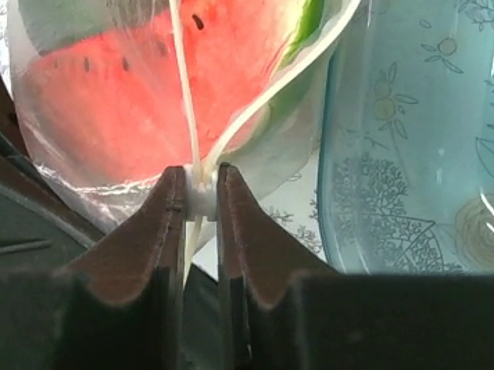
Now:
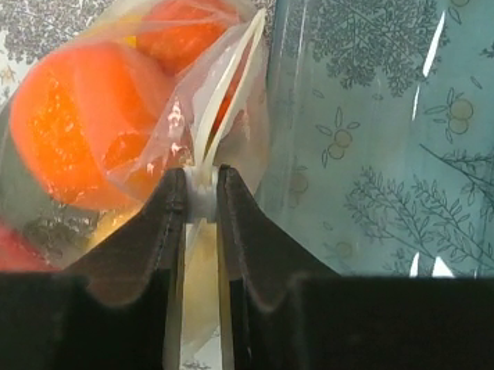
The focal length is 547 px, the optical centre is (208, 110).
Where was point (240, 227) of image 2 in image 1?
on the gripper
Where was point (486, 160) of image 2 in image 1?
out of view
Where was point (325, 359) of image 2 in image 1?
on the gripper
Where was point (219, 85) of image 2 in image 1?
out of view
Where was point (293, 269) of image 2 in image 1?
on the gripper
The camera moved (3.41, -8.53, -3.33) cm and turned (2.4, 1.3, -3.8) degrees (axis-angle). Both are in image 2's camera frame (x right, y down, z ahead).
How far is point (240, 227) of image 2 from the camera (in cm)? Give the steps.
Match in image 1: it moves with the camera, so can't triangulate
Depth by eye ≈ 9.9 cm
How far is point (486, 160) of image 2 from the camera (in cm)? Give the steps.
Match in image 1: out of view, so can't triangulate
Depth by eye ≈ 24.8 cm
